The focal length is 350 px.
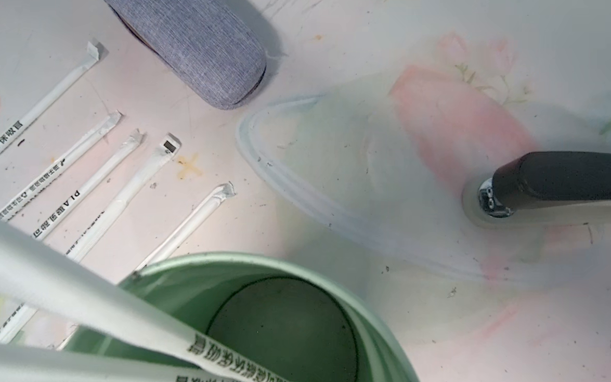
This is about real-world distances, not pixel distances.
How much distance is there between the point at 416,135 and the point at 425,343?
142mm

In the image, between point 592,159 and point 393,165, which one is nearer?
point 592,159

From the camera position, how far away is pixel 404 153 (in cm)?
26.9

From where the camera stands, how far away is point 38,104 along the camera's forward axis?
301mm

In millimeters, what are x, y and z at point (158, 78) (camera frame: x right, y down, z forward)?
(-121, -85, 301)

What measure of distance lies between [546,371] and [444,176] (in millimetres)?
140

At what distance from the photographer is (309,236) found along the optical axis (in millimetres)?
258

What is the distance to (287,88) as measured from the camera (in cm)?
29.0

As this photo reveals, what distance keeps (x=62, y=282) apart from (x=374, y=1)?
0.989ft

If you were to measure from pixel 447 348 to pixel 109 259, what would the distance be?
0.828 feet

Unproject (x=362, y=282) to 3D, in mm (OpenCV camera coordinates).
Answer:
(41, 62, 246)

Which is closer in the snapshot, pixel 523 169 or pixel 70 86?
pixel 523 169

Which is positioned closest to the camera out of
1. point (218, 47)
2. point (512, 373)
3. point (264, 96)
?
point (512, 373)

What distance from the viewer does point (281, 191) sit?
0.880 ft

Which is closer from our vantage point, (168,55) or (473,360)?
(473,360)

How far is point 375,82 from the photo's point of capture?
286mm

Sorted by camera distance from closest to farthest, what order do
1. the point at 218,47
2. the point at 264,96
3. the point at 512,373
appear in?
1. the point at 512,373
2. the point at 218,47
3. the point at 264,96

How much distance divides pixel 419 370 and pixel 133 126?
10.91 inches

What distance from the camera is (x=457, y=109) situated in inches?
10.86

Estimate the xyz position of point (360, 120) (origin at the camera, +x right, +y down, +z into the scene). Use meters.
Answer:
(0.043, -0.050, 0.279)

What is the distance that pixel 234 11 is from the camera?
0.310 m

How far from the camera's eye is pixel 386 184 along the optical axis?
0.264 m
